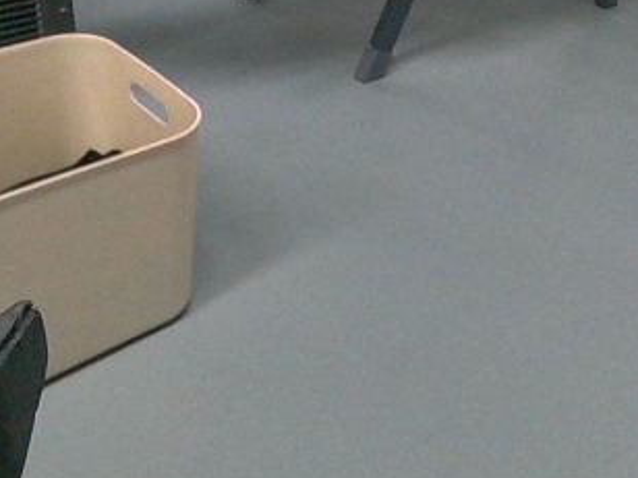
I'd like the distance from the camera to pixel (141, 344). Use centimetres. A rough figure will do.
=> About 86 cm from the camera.
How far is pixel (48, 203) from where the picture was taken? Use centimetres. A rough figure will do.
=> Approximately 68 cm.
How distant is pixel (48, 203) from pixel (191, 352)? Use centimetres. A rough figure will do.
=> Somewhere around 25 cm.
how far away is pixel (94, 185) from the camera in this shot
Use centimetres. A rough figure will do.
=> Its depth is about 70 cm.
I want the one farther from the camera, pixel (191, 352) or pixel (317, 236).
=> Pixel (317, 236) is the farther one.
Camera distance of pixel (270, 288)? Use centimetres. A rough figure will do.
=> 96 cm, roughly.
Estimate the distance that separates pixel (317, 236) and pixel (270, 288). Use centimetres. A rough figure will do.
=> They're about 12 cm apart.
